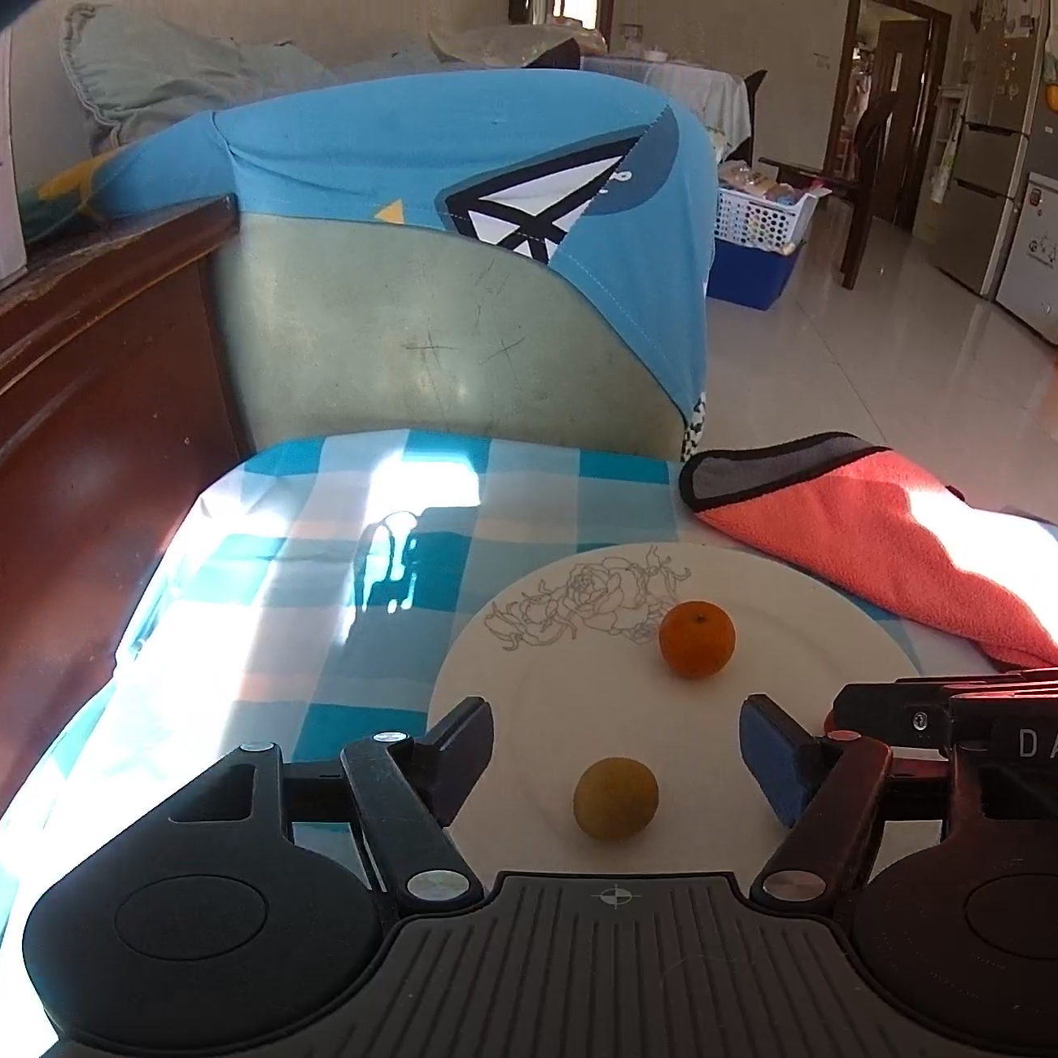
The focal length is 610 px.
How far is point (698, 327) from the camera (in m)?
0.351
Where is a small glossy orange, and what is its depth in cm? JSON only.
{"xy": [697, 640], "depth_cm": 24.3}
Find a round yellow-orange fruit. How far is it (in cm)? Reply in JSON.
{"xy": [615, 798], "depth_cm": 19.0}
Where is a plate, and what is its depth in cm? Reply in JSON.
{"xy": [536, 701], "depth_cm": 23.4}
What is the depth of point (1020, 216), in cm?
205.3
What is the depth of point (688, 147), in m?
0.275
